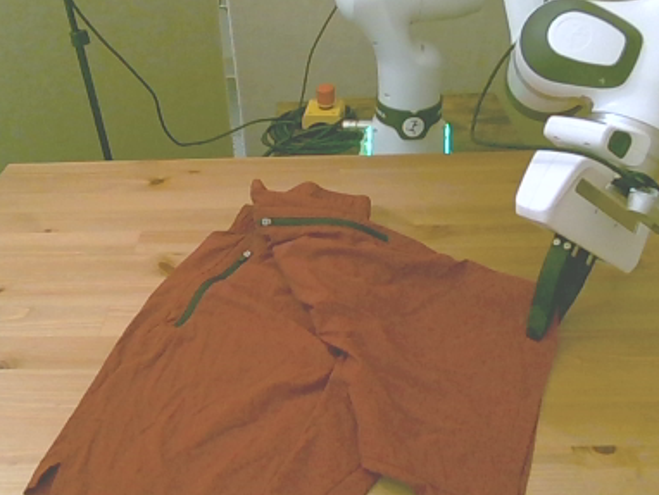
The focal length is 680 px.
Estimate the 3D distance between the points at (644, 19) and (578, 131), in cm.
13.6
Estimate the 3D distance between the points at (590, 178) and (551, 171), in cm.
5.1
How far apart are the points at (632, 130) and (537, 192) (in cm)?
11.3
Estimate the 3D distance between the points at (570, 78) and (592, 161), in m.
0.090
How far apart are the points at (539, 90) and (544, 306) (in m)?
0.215
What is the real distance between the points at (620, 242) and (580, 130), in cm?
14.5
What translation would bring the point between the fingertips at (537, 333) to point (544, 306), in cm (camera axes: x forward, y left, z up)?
-1.3, -0.2, 2.9
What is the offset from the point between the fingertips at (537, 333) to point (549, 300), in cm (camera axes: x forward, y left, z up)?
-1.6, -0.6, 3.5
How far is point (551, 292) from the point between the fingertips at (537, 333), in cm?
4.7
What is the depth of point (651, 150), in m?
0.623
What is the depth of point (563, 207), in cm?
60.4
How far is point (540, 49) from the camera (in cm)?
64.0
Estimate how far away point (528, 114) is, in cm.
76.9
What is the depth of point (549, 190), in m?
0.593
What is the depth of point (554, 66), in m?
0.638
